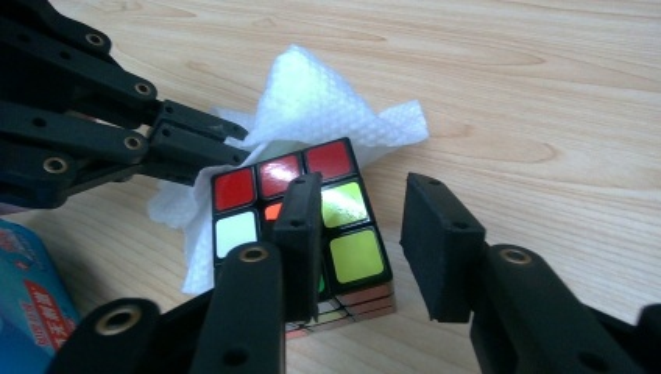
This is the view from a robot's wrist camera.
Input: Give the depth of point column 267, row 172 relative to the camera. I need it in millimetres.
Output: 111 mm
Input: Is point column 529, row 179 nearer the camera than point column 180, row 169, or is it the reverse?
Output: point column 180, row 169
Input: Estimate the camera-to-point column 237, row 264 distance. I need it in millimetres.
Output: 64 mm
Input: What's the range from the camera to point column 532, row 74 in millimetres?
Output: 194 mm
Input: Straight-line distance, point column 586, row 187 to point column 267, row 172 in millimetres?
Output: 147 mm
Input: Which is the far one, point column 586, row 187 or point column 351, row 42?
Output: point column 351, row 42
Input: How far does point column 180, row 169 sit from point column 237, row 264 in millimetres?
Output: 75 mm
